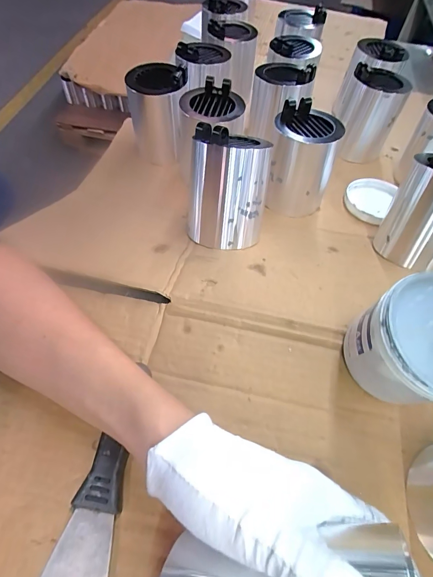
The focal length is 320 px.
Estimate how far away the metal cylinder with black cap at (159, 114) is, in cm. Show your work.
Edges: (156, 62), (156, 164)
Actual size ≈ 15.4 cm
Size in the image = 164 − 62 = 102 px
Depth = focal length × actual size / size in the image = 320 × 15.4 / 102 = 48.3 cm
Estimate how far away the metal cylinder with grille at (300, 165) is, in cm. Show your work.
Edges: (310, 98), (273, 211)
Actual size ≈ 16.1 cm
Size in the image = √((310 − 273)² + (211 − 98)²) = 119 px
Depth = focal length × actual size / size in the image = 320 × 16.1 / 119 = 43.3 cm
